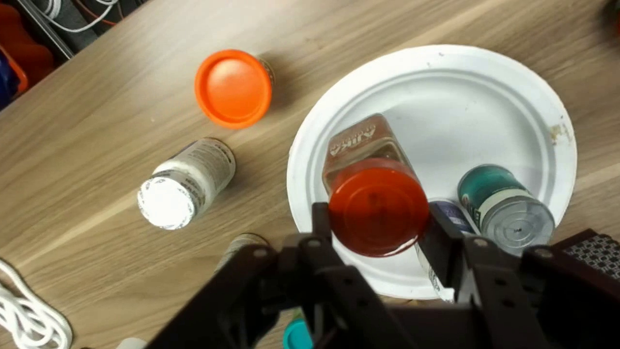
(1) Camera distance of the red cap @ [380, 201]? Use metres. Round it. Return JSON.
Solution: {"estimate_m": 0.15}
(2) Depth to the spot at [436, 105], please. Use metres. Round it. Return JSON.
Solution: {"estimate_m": 0.27}
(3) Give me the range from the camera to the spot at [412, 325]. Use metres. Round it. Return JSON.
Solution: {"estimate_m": 0.09}
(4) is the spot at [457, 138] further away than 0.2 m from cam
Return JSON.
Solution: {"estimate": true}
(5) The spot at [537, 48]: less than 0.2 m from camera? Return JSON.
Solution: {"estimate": false}
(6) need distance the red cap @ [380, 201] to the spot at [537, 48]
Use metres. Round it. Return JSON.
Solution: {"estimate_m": 0.19}
